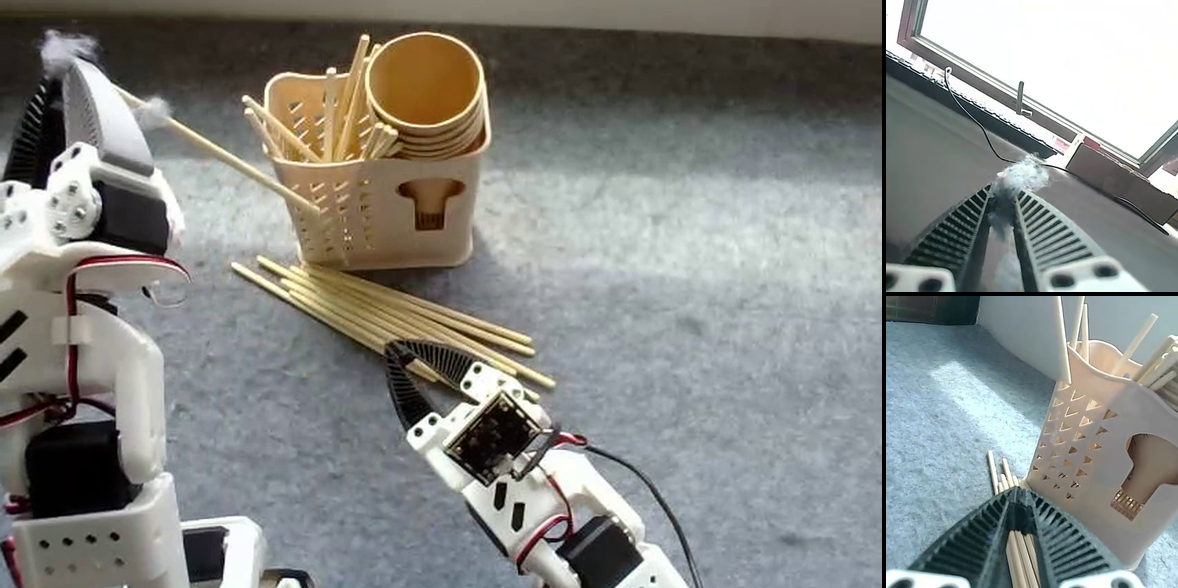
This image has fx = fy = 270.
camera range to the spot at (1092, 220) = 47.9 centimetres
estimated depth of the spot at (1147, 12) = 63.8 centimetres
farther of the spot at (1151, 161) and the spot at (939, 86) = The spot at (1151, 161)
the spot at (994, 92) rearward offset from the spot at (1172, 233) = 28.6 centimetres
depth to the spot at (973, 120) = 41.1 centimetres
